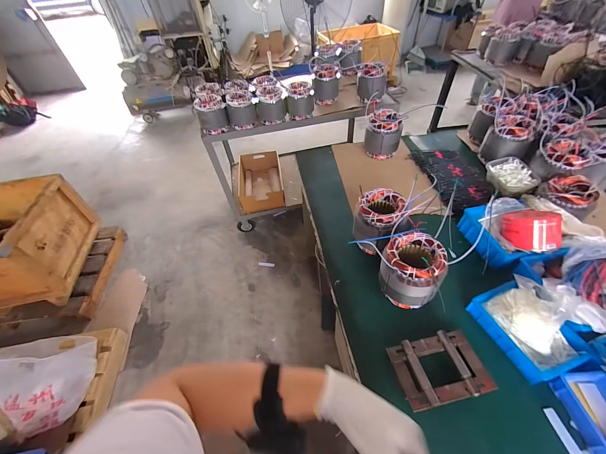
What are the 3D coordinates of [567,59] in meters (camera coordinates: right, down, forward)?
(1.395, -0.883, 1.378)

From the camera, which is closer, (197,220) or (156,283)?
(156,283)

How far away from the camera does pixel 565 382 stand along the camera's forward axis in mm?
557

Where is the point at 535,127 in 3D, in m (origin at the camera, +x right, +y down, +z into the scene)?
(0.928, -0.398, 1.044)

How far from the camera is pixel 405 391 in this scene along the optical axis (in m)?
0.585

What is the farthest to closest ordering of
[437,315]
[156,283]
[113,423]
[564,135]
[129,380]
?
[156,283], [129,380], [564,135], [437,315], [113,423]

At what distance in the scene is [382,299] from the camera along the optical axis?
771 mm

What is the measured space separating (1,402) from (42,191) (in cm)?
109.1

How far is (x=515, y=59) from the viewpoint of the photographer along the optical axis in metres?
1.778

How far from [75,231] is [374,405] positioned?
214.5 centimetres

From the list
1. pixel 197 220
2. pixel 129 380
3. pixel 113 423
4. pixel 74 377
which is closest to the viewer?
pixel 113 423

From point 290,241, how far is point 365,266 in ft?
3.731

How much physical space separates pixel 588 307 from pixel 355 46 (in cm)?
184.5

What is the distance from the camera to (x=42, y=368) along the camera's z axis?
1120 mm

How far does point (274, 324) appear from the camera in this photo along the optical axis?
5.165 feet

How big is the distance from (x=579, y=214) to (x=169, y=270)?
2.145 metres

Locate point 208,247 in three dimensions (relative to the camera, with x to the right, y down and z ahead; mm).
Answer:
(-711, 155, 1965)

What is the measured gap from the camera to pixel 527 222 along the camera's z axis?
0.753m

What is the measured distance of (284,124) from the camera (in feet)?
4.849

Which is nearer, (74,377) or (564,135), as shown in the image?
(564,135)

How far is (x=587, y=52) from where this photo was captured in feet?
4.699

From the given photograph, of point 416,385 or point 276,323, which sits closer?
point 416,385

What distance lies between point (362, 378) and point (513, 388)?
34.1 centimetres
